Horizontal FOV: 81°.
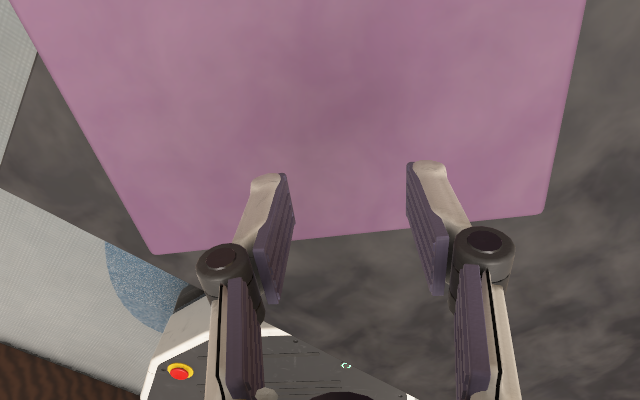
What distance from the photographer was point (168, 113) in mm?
207

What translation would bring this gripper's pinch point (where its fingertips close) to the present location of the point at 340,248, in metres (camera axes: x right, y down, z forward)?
(0.005, 0.032, 0.151)

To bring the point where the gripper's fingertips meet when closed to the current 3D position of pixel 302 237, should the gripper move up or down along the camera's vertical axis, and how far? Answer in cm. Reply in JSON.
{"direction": "down", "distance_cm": 2.0}

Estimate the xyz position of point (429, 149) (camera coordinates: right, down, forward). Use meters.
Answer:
(0.063, -0.029, 0.213)

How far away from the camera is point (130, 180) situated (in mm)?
233

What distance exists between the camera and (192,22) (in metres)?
0.180

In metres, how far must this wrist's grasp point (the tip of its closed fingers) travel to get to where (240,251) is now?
0.046

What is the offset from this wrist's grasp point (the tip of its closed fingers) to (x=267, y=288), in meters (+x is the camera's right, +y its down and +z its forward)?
(-0.027, 0.022, -0.020)

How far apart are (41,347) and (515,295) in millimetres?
1318

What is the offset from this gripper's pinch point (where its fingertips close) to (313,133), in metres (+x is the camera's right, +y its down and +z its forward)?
(-0.014, -0.043, 0.074)

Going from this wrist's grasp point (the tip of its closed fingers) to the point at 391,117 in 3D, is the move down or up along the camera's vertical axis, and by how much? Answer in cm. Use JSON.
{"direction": "up", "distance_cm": 5.0}

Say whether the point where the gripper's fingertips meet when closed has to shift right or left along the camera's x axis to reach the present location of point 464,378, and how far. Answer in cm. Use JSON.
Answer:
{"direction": "right", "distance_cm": 1.8}

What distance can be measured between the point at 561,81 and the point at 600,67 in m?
0.038

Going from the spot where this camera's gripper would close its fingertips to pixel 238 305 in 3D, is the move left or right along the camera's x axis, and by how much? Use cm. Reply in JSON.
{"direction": "left", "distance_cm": 3.0}

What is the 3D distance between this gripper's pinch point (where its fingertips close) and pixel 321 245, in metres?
0.153

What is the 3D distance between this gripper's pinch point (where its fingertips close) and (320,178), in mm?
93

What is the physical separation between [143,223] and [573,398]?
454 millimetres

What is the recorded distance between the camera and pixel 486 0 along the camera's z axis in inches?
6.70

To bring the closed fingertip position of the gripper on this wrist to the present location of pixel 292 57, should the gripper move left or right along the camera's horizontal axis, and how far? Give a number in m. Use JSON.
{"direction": "left", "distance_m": 0.024}

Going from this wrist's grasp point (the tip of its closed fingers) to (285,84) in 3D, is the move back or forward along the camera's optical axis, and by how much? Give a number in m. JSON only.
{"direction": "forward", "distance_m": 0.059}
